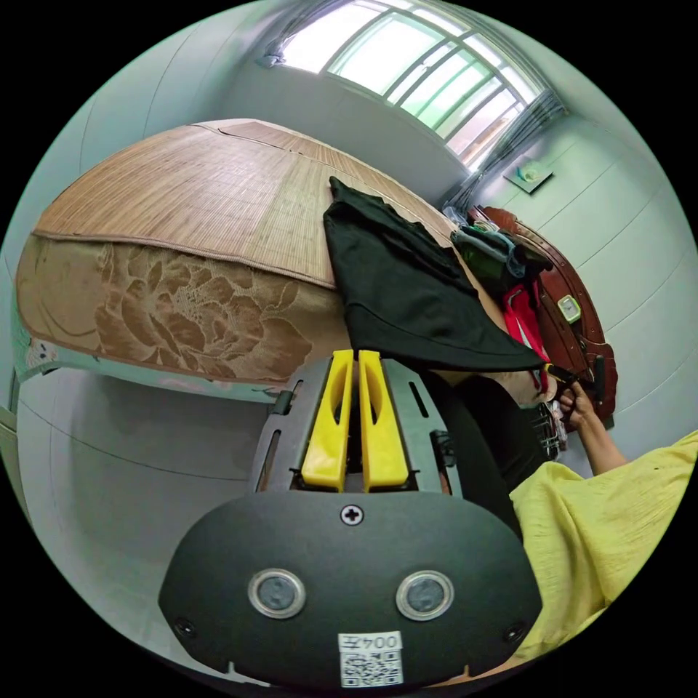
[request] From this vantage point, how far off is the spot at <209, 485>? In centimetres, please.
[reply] 50.2 centimetres
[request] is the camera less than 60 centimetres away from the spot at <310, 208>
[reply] yes
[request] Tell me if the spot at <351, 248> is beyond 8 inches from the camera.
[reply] yes
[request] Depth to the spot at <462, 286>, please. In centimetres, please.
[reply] 57.2 centimetres
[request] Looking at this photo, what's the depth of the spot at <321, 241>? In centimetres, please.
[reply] 35.2 centimetres
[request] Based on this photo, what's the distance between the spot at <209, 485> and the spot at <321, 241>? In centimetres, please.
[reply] 78.1 centimetres
